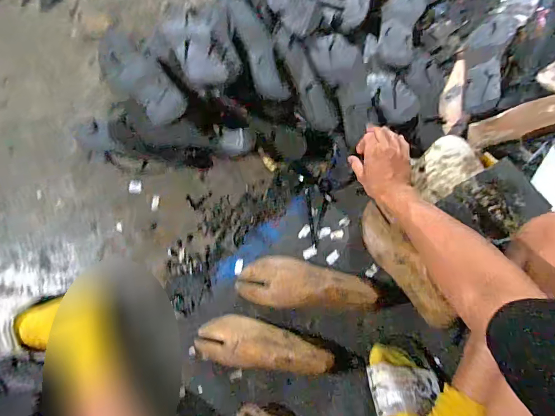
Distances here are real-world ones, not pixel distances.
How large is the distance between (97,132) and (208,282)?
37.7 centimetres

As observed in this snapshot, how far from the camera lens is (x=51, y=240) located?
0.78 meters

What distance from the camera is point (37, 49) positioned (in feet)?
3.05

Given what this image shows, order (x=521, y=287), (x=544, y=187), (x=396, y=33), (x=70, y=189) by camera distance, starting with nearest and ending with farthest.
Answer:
1. (x=521, y=287)
2. (x=544, y=187)
3. (x=396, y=33)
4. (x=70, y=189)

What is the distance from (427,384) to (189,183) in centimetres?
55.1

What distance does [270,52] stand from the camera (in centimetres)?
68.8

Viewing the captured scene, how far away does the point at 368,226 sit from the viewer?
2.230 feet

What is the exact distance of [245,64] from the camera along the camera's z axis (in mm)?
693

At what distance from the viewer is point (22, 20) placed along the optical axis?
0.93m

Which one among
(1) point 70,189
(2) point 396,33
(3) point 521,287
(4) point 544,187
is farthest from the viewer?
(1) point 70,189

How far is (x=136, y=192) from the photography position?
785 millimetres

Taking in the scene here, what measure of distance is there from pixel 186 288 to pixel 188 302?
27 millimetres

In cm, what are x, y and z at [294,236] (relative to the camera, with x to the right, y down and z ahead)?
(3.2, 5.3, 70.6)

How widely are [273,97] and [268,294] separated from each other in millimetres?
356

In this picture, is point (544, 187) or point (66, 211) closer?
point (544, 187)

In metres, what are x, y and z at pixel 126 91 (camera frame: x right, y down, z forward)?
(-0.292, -0.226, 0.773)

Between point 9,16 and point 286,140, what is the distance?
0.73 metres

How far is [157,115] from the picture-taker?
77.0 centimetres

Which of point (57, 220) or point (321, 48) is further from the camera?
point (57, 220)

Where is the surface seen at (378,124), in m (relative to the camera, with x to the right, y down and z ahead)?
(0.184, -0.152, 0.685)

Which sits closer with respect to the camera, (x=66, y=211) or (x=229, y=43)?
(x=229, y=43)

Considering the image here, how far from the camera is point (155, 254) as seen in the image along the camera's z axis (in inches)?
29.79

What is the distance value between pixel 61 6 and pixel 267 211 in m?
0.70
